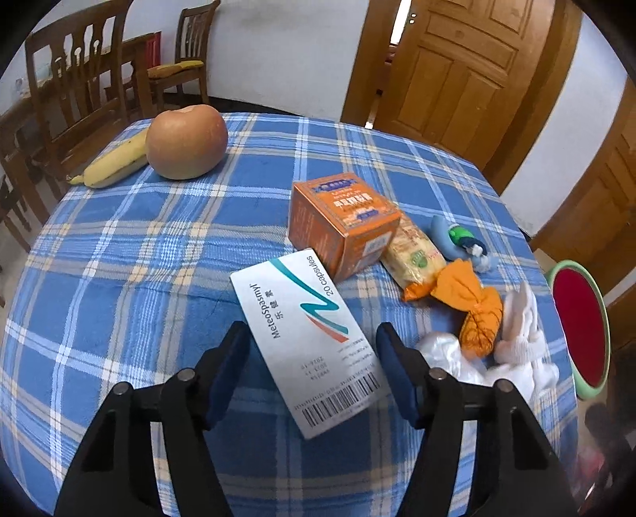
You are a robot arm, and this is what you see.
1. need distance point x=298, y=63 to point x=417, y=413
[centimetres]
150.8
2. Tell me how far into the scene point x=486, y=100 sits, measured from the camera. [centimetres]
86.8
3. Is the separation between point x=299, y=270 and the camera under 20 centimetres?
Yes
